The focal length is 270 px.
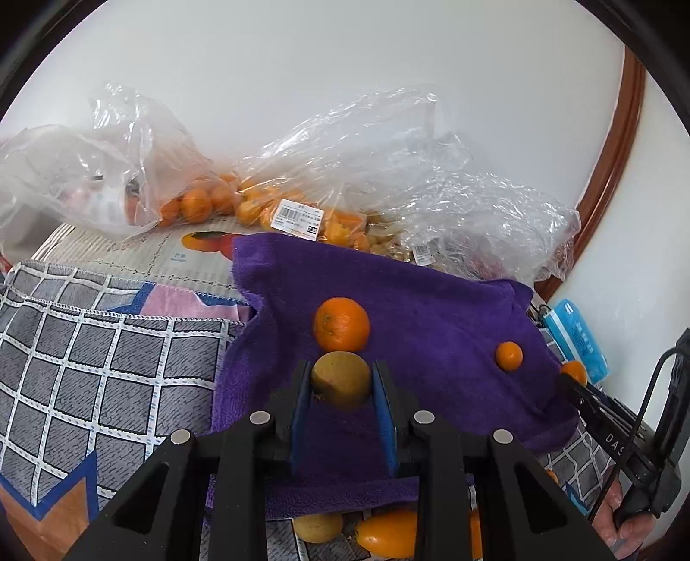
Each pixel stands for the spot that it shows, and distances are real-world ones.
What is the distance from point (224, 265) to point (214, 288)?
0.113 feet

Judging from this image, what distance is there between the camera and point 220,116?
265 millimetres

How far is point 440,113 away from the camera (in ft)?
0.990

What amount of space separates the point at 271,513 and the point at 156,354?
12.4cm

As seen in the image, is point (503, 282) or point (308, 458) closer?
point (308, 458)

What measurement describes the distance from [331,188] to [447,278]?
0.167m

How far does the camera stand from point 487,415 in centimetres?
19.3

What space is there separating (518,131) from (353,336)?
46.5 cm

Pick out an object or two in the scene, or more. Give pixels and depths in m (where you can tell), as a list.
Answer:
- checked cloth [108,367]
- smaller orange [509,356]: 0.234 m
- purple towel [431,311]: 0.275 m
- brownish-yellow round fruit [341,378]: 0.106 m

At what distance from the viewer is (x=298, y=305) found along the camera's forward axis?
20.7cm

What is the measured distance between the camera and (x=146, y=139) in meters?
0.118

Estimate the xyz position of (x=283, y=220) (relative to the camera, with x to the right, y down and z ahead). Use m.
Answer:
(-0.064, -0.088, 0.280)

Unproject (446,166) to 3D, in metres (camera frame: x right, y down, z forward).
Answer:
(0.145, -0.184, 0.310)

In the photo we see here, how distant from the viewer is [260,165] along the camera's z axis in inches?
10.54

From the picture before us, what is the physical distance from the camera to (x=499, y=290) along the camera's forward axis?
0.316 meters

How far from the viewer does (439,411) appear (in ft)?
0.604

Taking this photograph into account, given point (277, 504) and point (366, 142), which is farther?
point (366, 142)

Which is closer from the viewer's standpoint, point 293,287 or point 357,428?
point 357,428
